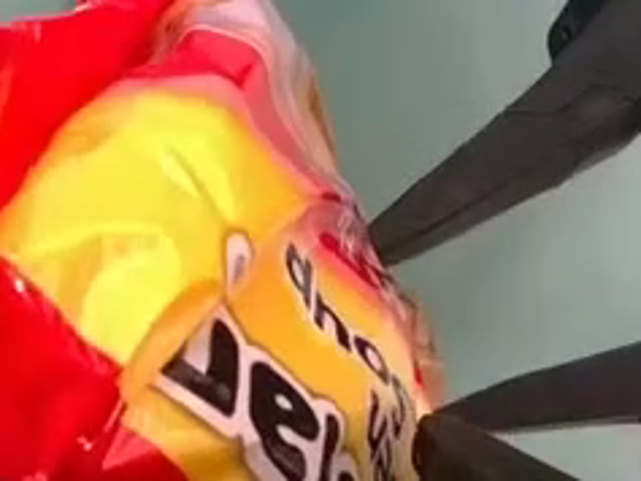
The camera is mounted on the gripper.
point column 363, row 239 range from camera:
113mm
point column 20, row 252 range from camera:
66mm
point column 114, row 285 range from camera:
69mm
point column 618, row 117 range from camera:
145mm
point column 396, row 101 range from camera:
210mm
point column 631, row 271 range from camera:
308mm
